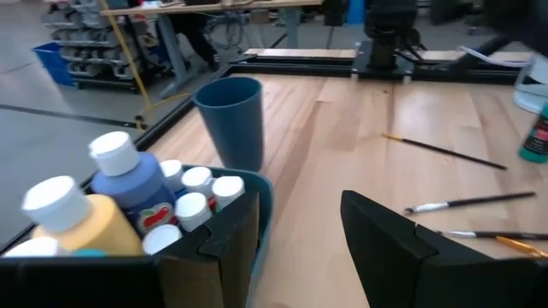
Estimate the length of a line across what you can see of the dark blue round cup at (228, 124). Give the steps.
Real size ≈ 7.0 cm
Edges: (206, 125), (262, 123)
Size in pixels = √((262 - 206)² + (125 - 123)²) = 56 px
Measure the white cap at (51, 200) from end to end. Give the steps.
Real size ≈ 3.2 cm
Edges: (40, 183), (70, 227)
Size in pixels = √((70 - 40)² + (227 - 183)²) = 53 px
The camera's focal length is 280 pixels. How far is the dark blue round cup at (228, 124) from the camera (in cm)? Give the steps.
Distance from the camera = focal length · real size / size in pixels = 280 · 7.0 / 56 = 35.0 cm
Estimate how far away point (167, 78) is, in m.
3.018
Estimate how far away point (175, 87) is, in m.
2.770
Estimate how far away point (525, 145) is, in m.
0.364
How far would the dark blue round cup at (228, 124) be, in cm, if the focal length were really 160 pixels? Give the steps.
Distance from the camera = focal length · real size / size in pixels = 160 · 7.0 / 56 = 20.0 cm
